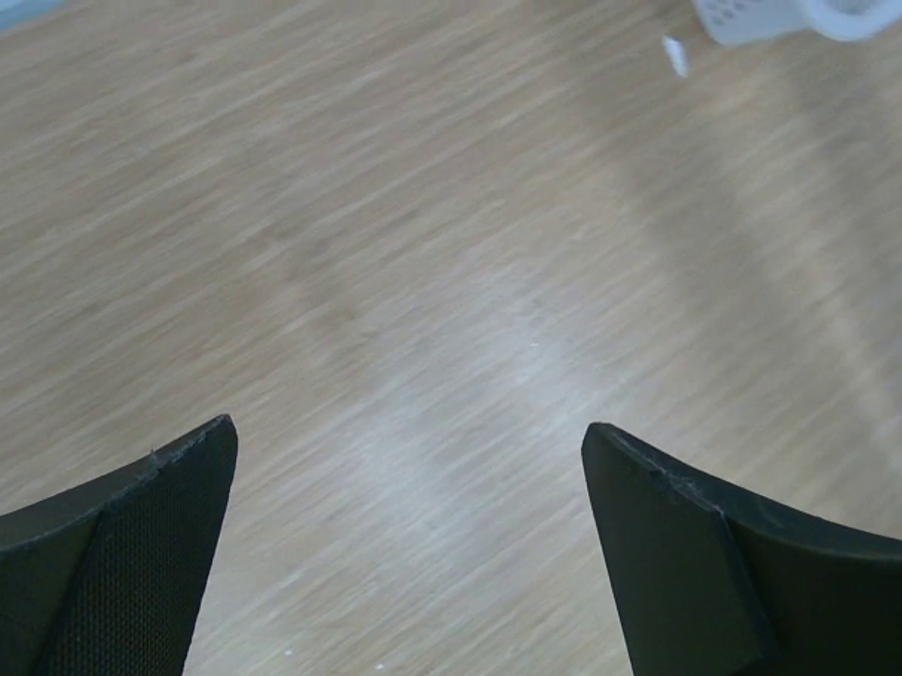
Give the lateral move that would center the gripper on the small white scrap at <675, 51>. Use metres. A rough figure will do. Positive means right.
+0.18

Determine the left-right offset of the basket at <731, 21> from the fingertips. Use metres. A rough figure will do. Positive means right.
+0.21

